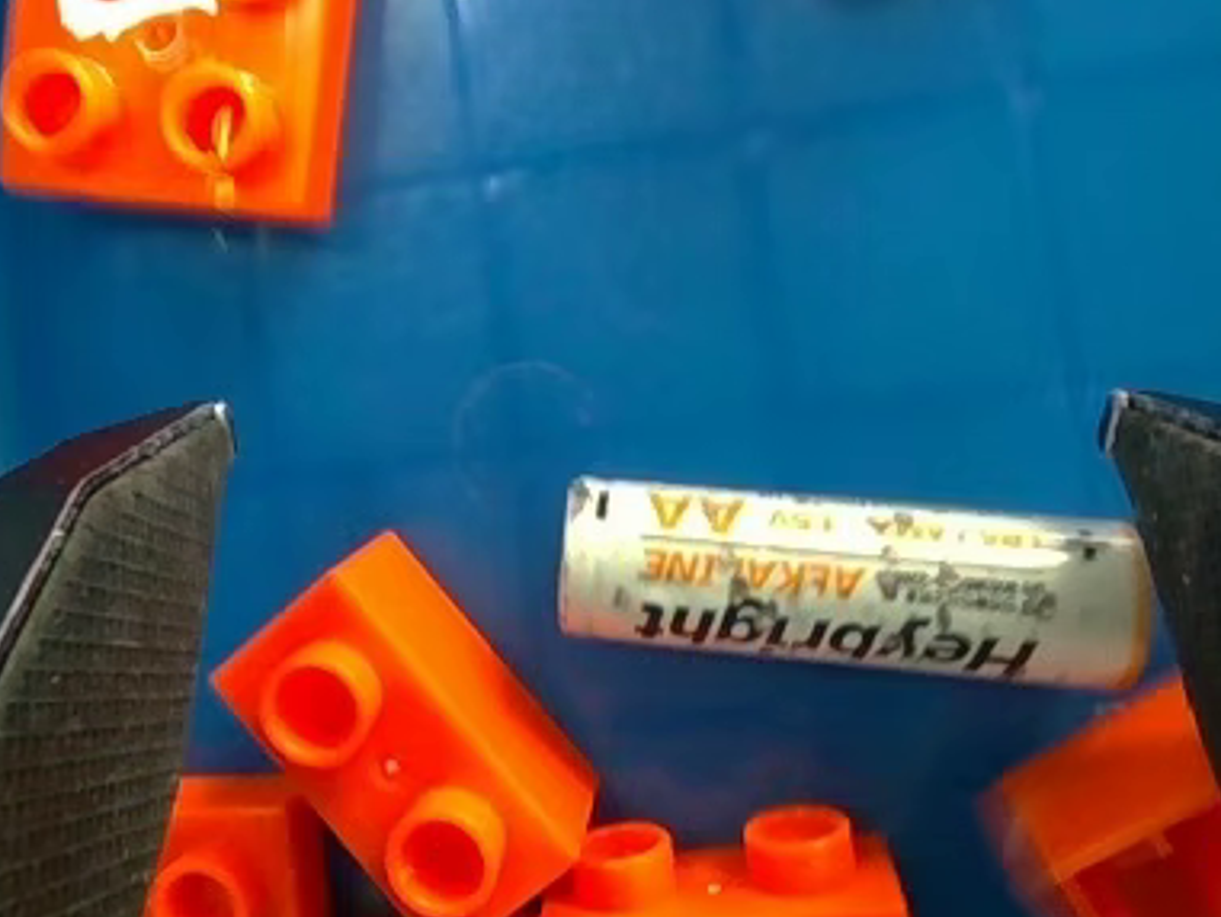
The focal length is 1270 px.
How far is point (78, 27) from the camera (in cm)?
11.5
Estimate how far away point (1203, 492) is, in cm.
8.7
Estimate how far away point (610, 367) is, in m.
0.119
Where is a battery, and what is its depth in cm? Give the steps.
Location: (854, 581)
Edge pixels: (850, 664), (864, 504)
Size in pixels = sqrt((864 - 850)**2 + (664 - 504)**2) = 161 px
True size ~ 1.4 cm
Distance = focal length * true size / size in pixels = 1270 * 1.4 / 161 = 11.0 cm
